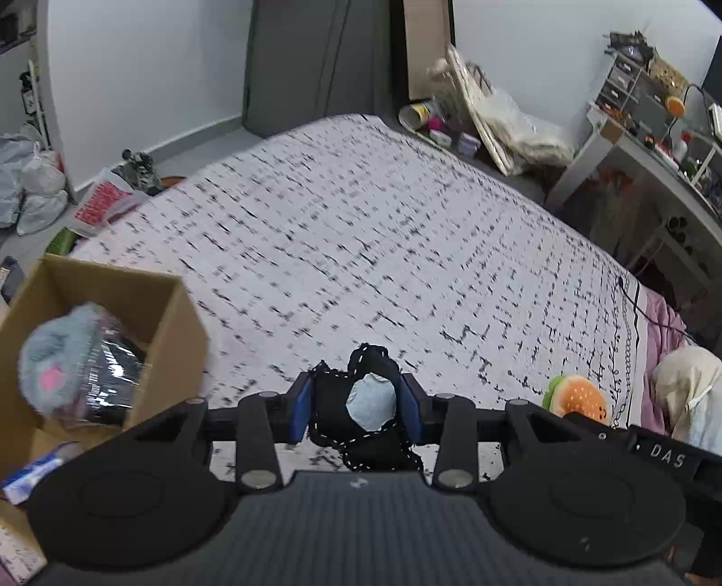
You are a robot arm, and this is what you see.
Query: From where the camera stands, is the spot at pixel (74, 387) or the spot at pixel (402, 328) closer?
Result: the spot at pixel (74, 387)
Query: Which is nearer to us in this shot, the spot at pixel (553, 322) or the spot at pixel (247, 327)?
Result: the spot at pixel (247, 327)
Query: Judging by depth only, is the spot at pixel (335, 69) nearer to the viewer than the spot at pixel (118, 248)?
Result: no
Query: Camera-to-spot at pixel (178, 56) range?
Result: around 36.4 inches
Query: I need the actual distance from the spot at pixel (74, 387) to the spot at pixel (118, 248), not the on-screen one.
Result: around 8.1 inches
